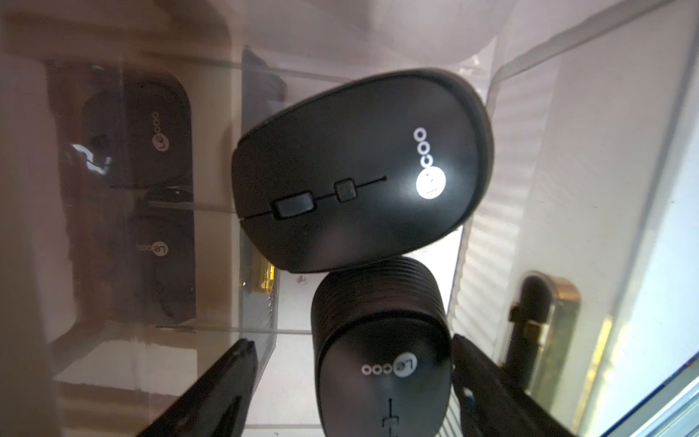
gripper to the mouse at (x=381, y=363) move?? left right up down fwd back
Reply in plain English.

0.5 inches right, 0.0 inches down and 0.1 inches back to reach the mouse at (x=381, y=363).

